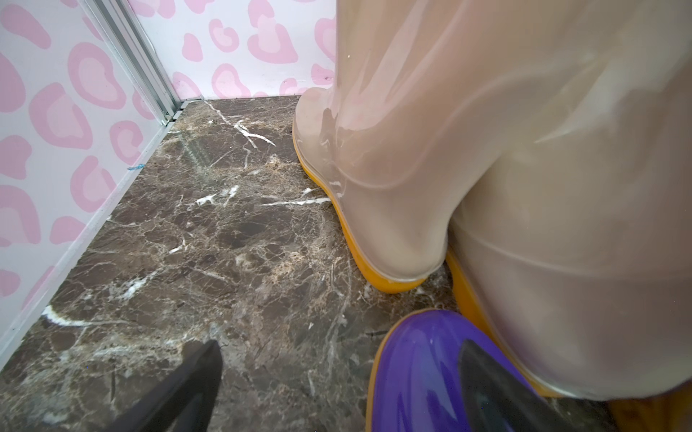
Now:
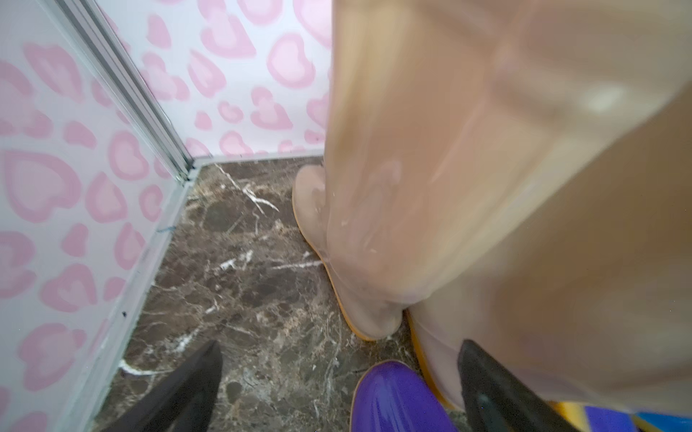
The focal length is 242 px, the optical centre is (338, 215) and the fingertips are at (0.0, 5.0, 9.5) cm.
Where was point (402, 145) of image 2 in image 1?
out of view
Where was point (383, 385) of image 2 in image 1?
[425, 342]
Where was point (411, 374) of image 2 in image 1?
[468, 326]
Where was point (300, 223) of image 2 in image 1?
[302, 153]
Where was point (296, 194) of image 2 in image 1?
[297, 123]
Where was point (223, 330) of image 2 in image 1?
[189, 274]
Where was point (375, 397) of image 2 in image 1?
[413, 362]
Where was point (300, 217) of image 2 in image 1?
[301, 144]
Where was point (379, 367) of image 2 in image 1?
[416, 317]
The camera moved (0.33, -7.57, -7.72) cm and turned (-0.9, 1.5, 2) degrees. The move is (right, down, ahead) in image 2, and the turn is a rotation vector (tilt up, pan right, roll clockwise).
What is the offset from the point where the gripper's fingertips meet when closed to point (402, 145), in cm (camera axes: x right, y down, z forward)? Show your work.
Match in image 1: out of view, so can't triangulate
Depth by eye ~ 11.6 cm
Right of the camera ~ 3.1 cm
Down from the camera ~ -3.1 cm
From the fingertips = (right, down, depth) - fingertips = (3.1, -3.1, 11.6) - (0.0, 5.0, 9.5) = (3.1, -8.1, 2.1) cm
Between the fingers? no
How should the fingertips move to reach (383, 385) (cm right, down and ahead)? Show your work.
Match in image 1: (425, 342)
Lens distortion: small, but non-square pixels can throw off triangulation
Depth by eye ~ 19.9 cm
Right of the camera ~ 3.7 cm
Down from the camera ~ 13.1 cm
From the fingertips = (right, down, depth) - fingertips = (3.7, 13.1, 19.9) - (0.0, 5.0, 9.5) = (3.7, 8.1, 10.4) cm
Between the fingers? no
